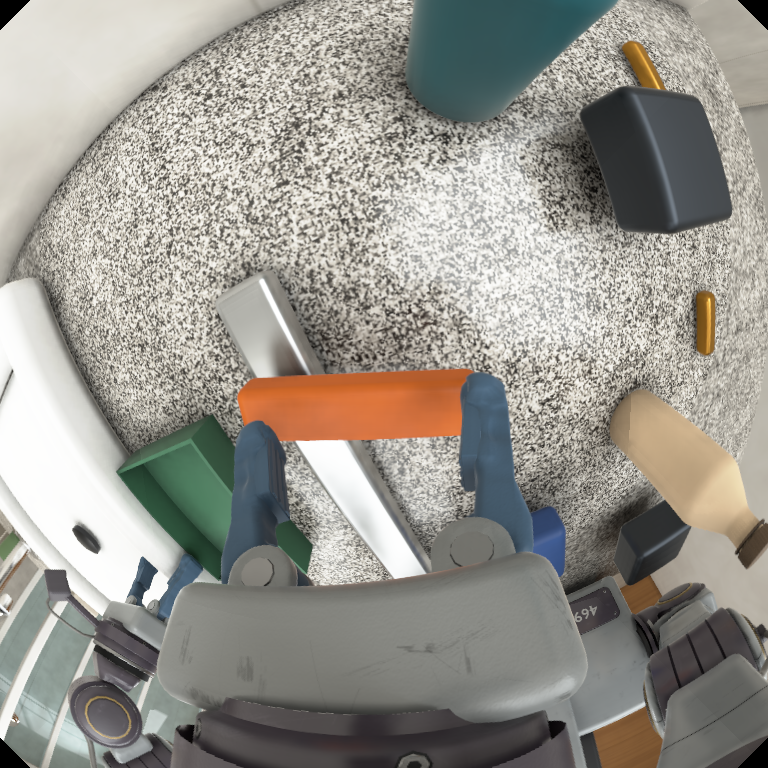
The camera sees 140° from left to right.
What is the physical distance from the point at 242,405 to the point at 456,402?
0.336 ft

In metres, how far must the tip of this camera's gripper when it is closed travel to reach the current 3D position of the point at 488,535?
0.071

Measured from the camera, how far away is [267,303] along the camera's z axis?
0.532 feet

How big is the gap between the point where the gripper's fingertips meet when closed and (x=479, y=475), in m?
0.055

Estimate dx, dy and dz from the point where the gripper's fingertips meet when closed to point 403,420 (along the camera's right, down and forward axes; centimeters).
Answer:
(1.6, 0.3, 2.3)

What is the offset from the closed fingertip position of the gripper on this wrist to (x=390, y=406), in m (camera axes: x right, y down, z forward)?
(0.010, -0.004, 0.020)

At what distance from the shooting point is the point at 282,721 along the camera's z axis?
2.1 centimetres

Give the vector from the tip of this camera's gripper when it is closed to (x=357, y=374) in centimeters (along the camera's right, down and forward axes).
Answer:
(-0.6, -1.9, 3.1)

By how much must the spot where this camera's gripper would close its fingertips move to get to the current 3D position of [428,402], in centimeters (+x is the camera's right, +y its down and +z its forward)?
(2.7, -0.6, 1.9)

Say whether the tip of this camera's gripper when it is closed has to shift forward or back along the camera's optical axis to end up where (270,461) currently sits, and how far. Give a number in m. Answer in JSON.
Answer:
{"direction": "back", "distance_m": 0.020}

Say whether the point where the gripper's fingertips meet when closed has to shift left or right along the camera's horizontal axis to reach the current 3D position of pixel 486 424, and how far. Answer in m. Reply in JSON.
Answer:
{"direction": "right", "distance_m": 0.038}

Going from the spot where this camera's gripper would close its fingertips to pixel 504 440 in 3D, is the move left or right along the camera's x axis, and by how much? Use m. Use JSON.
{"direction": "right", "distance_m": 0.042}

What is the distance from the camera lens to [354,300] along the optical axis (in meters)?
0.183

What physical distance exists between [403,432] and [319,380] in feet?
0.154

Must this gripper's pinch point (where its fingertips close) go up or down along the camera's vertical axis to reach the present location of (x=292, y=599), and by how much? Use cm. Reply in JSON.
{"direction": "down", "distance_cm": 2.2}

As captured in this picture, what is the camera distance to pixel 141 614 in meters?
0.155

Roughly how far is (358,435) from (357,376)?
2.8cm

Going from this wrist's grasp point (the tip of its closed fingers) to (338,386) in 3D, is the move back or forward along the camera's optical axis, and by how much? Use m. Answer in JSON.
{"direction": "forward", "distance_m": 0.020}

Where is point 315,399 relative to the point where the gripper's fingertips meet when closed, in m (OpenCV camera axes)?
(-0.025, -0.007, 0.019)

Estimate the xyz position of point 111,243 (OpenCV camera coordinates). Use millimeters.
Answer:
(-208, -107, 159)
